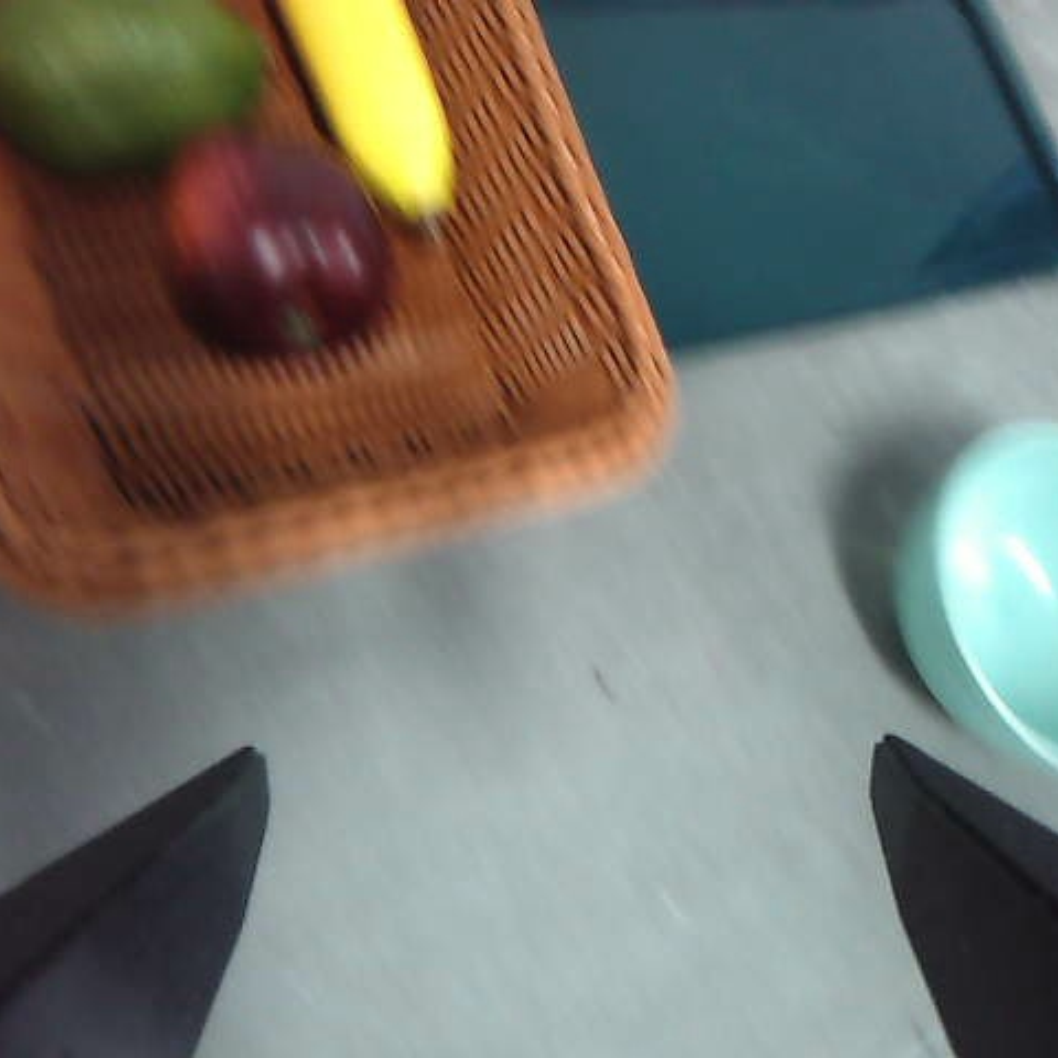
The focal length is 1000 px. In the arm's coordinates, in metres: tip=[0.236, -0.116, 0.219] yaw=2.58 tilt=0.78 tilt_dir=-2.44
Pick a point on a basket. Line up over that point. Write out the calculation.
Basket: at (296, 532)
Where the gripper would land: (387, 863)
Error right in the image ≈ -0.036 m
Error up in the image ≈ 0.078 m
Image right, in the arm's axes = (cos(yaw), sin(yaw)) = (cos(2.58), sin(2.58)) = (-0.846, 0.533)
Image up, in the arm's axes = (-sin(yaw), cos(yaw)) = (-0.533, -0.846)
Move = error right * image right + error up * image up = -0.036 * (-0.846, 0.533) + 0.078 * (-0.533, -0.846) = (-0.011, -0.085) m
New position = tip + move = (0.236, -0.116) + (-0.011, -0.085) = (0.225, -0.201) m
Length of the move = sqrt((-0.011)^2 + (-0.085)^2) = 0.086 m
Lined up to begin with (within 0.02 m)? 0.086 >= 0.02, so no
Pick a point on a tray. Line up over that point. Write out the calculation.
Tray: at (801, 155)
Where the gripper would land: (387, 863)
Error right in the image ≈ 0.155 m
Error up in the image ≈ 0.289 m
Image right, in the arm's axes = (cos(yaw), sin(yaw)) = (cos(2.58), sin(2.58)) = (-0.846, 0.533)
Image up, in the arm's axes = (-sin(yaw), cos(yaw)) = (-0.533, -0.846)
Move = error right * image right + error up * image up = 0.155 * (-0.846, 0.533) + 0.289 * (-0.533, -0.846) = (-0.285, -0.162) m
New position = tip + move = (0.236, -0.116) + (-0.285, -0.162) = (-0.049, -0.278) m
Length of the move = sqrt((-0.285)^2 + (-0.162)^2) = 0.328 m
Lined up to begin with (within 0.02 m)? 0.328 >= 0.02, so no
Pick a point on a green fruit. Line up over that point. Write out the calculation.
Green fruit: at (113, 76)
Where the gripper would land: (387, 863)
Error right in the image ≈ -0.097 m
Error up in the image ≈ 0.203 m
Image right, in the arm's axes = (cos(yaw), sin(yaw)) = (cos(2.58), sin(2.58)) = (-0.846, 0.533)
Image up, in the arm's axes = (-sin(yaw), cos(yaw)) = (-0.533, -0.846)
Move = error right * image right + error up * image up = -0.097 * (-0.846, 0.533) + 0.203 * (-0.533, -0.846) = (-0.026, -0.223) m
New position = tip + move = (0.236, -0.116) + (-0.026, -0.223) = (0.210, -0.339) m
Length of the move = sqrt((-0.026)^2 + (-0.223)^2) = 0.225 m
Lined up to begin with (within 0.02 m)? 0.225 >= 0.02, so no
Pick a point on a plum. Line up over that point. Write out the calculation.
Plum: at (276, 247)
Where the gripper would land: (387, 863)
Error right in the image ≈ -0.049 m
Error up in the image ≈ 0.152 m
Image right, in the arm's axes = (cos(yaw), sin(yaw)) = (cos(2.58), sin(2.58)) = (-0.846, 0.533)
Image up, in the arm's axes = (-sin(yaw), cos(yaw)) = (-0.533, -0.846)
Move = error right * image right + error up * image up = -0.049 * (-0.846, 0.533) + 0.152 * (-0.533, -0.846) = (-0.040, -0.155) m
New position = tip + move = (0.236, -0.116) + (-0.040, -0.155) = (0.196, -0.271) m
Length of the move = sqrt((-0.040)^2 + (-0.155)^2) = 0.160 m
Lined up to begin with (within 0.02 m)? 0.160 >= 0.02, so no
